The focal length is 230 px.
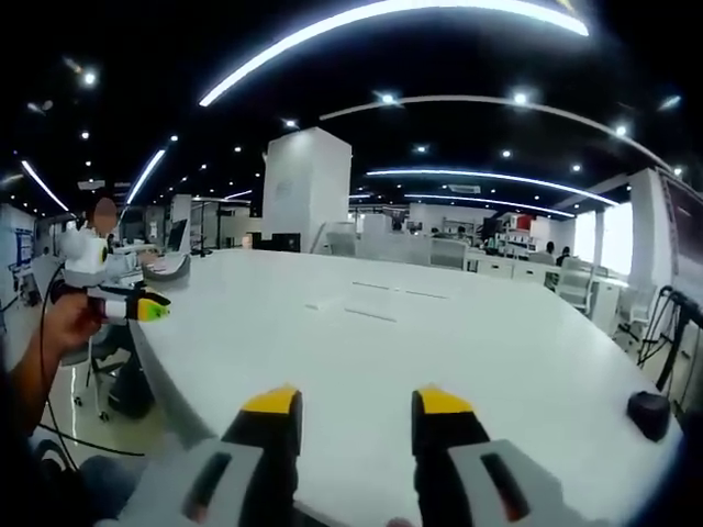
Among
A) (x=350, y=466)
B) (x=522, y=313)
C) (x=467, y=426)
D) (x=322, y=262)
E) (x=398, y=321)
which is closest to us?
(x=467, y=426)

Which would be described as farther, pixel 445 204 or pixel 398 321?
pixel 445 204

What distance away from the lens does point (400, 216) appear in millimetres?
5115

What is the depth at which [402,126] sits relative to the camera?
10.387 feet

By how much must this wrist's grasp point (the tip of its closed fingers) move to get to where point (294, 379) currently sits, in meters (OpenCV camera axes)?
(-0.075, 0.052, 0.103)

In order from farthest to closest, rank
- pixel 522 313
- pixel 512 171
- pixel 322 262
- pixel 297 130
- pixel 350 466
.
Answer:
pixel 512 171 > pixel 297 130 > pixel 322 262 > pixel 522 313 > pixel 350 466

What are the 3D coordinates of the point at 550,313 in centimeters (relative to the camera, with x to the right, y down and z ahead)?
(53.8, 9.0, 45.9)

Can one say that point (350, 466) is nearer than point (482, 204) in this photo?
Yes

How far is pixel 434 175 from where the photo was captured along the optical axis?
15.125 ft

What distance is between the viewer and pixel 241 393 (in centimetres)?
19.1

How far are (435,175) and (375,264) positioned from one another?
444.0 cm

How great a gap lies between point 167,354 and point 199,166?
18.510 feet

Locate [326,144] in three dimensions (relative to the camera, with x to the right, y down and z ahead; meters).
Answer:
(-0.406, -2.063, 3.072)

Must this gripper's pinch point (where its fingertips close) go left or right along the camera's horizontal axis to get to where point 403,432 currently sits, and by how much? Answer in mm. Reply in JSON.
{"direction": "right", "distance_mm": 30}

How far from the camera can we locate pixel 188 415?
14.2 cm

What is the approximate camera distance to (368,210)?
5211mm

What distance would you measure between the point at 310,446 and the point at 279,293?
44.8 cm

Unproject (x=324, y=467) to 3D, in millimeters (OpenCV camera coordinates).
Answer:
(-20, 131, 123)

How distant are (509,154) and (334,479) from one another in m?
4.877

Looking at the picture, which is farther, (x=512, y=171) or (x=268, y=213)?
(x=512, y=171)

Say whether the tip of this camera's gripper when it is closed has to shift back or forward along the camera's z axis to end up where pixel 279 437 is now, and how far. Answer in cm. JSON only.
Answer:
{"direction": "back", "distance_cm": 5.7}

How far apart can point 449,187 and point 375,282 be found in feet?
16.692

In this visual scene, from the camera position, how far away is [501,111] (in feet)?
6.715

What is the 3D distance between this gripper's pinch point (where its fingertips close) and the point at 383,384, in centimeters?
11.9

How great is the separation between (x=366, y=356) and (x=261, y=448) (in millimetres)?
238

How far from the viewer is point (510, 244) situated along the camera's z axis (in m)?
5.074

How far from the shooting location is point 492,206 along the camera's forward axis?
16.403 feet
